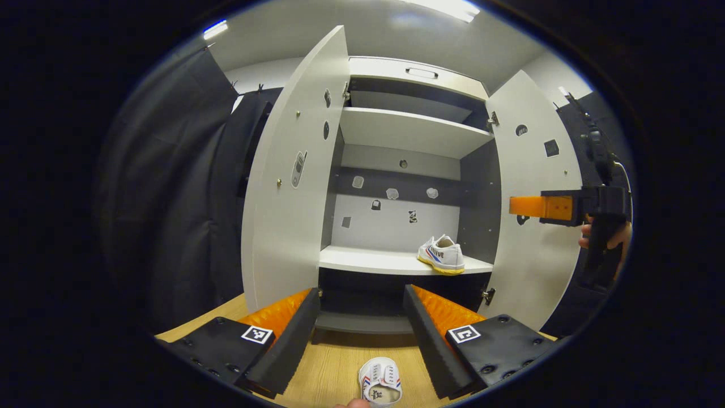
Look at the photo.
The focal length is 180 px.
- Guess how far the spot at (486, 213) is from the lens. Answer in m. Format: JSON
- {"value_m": 0.472}
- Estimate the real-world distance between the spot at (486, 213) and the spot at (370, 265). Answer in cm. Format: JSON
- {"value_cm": 39.8}
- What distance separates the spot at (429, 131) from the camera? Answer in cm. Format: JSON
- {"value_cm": 50.8}
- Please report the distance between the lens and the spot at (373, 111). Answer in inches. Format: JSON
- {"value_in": 17.7}
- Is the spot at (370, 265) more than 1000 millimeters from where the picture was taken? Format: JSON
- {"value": false}
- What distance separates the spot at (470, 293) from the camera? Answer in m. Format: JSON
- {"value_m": 0.445}
